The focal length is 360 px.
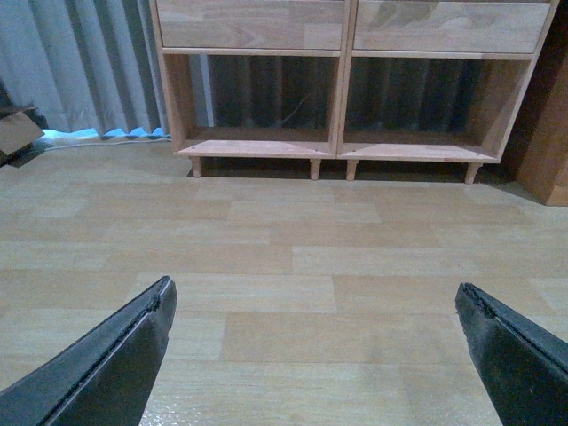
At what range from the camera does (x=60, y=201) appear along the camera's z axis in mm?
1162

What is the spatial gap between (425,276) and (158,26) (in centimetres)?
102.8

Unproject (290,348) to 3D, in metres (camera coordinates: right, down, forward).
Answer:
(0.014, 0.257, 0.697)

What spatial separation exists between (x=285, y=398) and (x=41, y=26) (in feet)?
5.123

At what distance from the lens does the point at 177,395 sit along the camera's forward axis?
1.994ft

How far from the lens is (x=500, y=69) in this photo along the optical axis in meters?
1.219

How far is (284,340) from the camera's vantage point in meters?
0.714

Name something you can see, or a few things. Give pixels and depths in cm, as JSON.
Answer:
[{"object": "shelf", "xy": [342, 89], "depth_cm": 115.0}]

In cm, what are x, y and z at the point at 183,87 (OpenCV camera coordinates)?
(-36.5, -47.5, 128.2)

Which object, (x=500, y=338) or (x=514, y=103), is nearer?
(x=500, y=338)

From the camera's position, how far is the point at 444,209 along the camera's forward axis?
1.167m

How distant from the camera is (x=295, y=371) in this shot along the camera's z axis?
65.4 centimetres

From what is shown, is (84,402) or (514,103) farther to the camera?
(514,103)

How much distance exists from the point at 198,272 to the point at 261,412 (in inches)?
15.40

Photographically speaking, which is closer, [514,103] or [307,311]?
[307,311]

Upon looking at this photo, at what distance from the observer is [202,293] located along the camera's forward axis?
2.691ft

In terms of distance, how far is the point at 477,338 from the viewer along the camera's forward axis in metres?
0.092

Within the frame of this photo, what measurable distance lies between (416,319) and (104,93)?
4.846 ft
